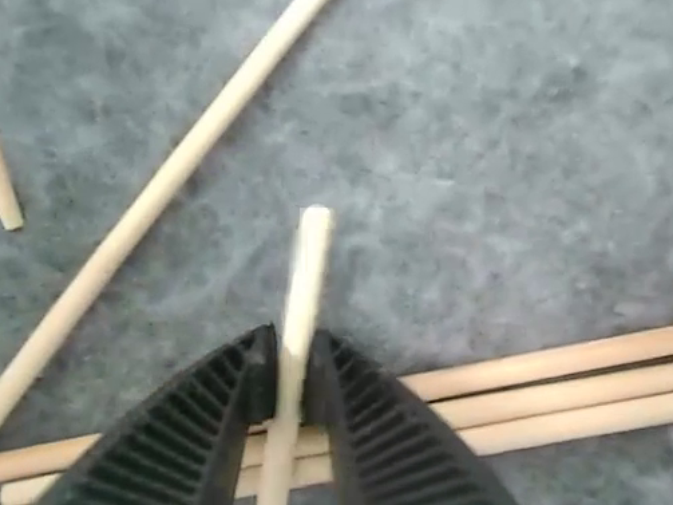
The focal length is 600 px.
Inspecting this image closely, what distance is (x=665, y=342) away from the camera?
5.16 inches

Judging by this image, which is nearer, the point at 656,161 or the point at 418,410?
the point at 418,410

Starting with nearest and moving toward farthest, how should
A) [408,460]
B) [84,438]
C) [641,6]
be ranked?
[408,460] < [84,438] < [641,6]

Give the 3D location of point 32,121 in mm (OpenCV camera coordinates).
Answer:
(-68, -29, 134)

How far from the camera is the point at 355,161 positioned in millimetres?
137

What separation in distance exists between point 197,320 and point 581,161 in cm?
9.3

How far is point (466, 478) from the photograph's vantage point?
90 mm

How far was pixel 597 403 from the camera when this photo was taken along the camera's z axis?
128 mm

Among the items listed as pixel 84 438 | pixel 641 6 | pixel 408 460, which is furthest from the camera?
pixel 641 6

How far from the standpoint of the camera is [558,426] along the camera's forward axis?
12.5 centimetres

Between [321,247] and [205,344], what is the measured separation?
0.107 feet

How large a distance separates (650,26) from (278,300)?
0.109m

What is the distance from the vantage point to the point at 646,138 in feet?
0.462

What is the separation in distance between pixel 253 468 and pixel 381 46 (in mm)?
98

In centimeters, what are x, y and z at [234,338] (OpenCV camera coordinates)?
(-2.2, 1.8, 12.9)

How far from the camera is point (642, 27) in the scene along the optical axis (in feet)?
0.475

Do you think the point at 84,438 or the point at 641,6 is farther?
the point at 641,6

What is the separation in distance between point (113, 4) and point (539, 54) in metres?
0.100

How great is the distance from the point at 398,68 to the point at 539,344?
0.229 feet

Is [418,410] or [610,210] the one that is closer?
[418,410]

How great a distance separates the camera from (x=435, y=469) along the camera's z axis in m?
0.092

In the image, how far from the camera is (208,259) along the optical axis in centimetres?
13.1

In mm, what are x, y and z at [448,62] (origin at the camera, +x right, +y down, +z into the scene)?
(26, -44, 141)
